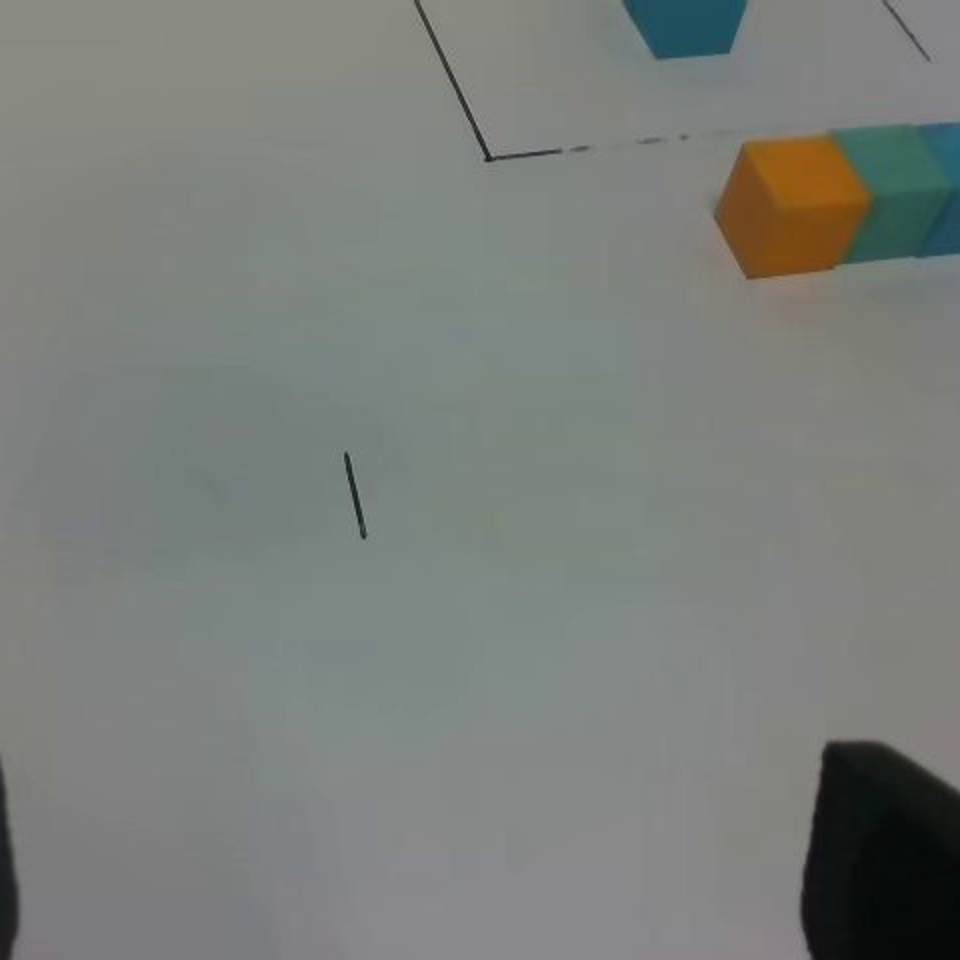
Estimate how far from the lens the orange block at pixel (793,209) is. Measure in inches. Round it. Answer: 20
